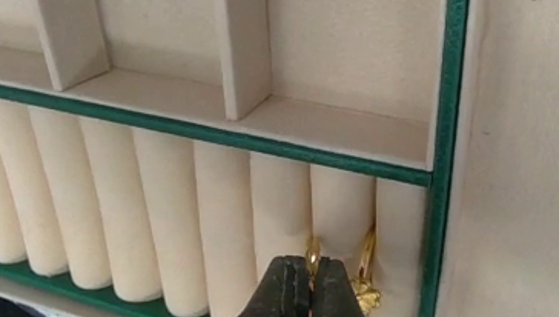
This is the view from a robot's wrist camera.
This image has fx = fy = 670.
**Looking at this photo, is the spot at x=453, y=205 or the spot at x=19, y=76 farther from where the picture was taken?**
spot at x=19, y=76

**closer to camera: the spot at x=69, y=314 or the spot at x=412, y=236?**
spot at x=412, y=236

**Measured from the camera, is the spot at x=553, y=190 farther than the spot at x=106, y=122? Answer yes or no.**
No.

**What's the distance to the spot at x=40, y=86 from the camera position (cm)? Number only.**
17.4

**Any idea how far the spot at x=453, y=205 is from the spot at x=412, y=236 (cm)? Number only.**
1.4

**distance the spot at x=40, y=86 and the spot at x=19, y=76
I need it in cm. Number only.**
1.0

